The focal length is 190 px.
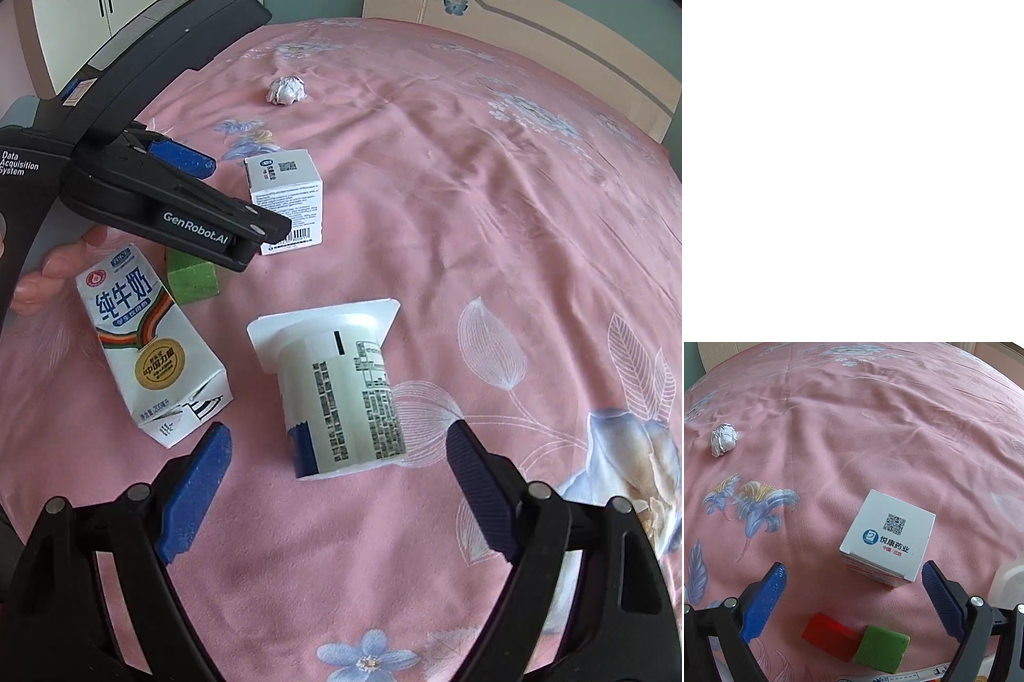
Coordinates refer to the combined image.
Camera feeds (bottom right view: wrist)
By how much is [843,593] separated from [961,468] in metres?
0.178

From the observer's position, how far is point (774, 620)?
0.122 meters

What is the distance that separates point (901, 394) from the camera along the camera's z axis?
9.71 inches

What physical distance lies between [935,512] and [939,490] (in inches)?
1.00

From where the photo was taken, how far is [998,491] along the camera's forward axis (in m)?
0.162

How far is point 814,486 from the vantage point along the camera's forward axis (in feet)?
0.571

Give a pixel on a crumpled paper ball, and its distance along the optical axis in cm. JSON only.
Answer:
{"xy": [723, 439], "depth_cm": 20.0}

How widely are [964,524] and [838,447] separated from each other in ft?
0.511

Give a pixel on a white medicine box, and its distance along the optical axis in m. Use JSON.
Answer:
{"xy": [887, 537], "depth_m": 0.096}

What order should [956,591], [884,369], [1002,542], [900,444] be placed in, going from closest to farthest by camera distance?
[956,591]
[1002,542]
[900,444]
[884,369]

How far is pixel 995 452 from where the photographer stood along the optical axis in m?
0.190

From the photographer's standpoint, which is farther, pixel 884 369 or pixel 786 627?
pixel 884 369

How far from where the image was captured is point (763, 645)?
11.0 centimetres

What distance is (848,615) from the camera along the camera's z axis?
12.4 centimetres

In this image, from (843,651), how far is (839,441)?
206mm

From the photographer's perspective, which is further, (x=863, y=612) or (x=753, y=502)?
(x=753, y=502)

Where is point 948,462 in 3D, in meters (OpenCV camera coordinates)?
(0.106, -0.056, 0.183)

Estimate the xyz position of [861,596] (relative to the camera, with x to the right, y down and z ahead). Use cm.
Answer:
(0.6, 6.5, 13.1)

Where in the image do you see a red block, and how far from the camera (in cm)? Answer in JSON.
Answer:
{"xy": [829, 636], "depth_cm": 10.5}

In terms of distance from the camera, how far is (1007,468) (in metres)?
0.178

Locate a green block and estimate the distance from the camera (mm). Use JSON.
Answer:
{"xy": [882, 649], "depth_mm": 91}
